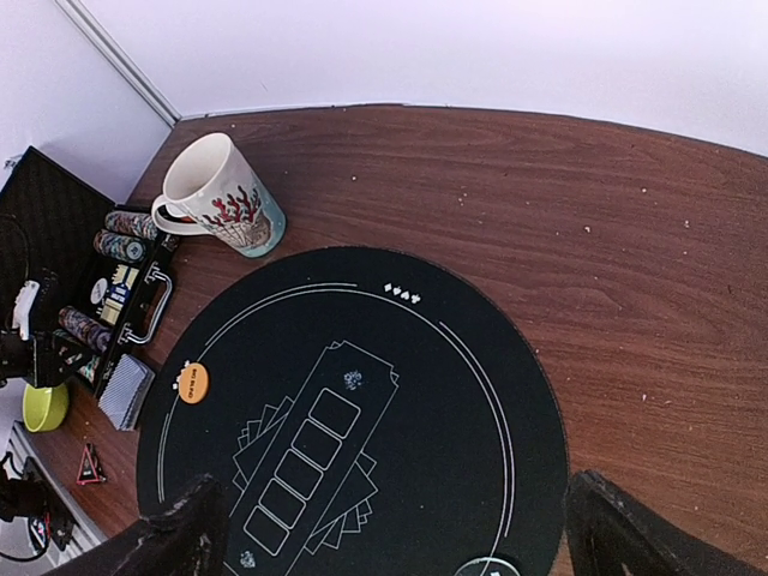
> In this photo, which way must the mug at (211, 185) travel vertically to reach the orange disc marked BIG BLIND at (193, 389): up or down?
Down.
> Which way — left or right — should the gripper slide to line up with the orange disc marked BIG BLIND at (193, 389)?
Left.
> Is the mug at (211, 185) to the left of the robot's fingers? Return a boolean.
True
